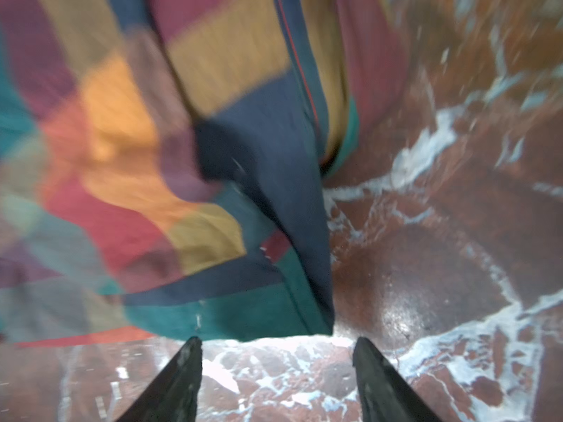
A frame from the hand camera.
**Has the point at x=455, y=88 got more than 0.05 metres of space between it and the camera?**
yes

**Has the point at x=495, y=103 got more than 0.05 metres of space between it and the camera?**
yes

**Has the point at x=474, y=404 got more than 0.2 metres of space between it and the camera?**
no

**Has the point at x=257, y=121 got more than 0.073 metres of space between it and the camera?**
yes

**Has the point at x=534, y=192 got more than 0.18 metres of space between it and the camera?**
no

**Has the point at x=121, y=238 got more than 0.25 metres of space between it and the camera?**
no

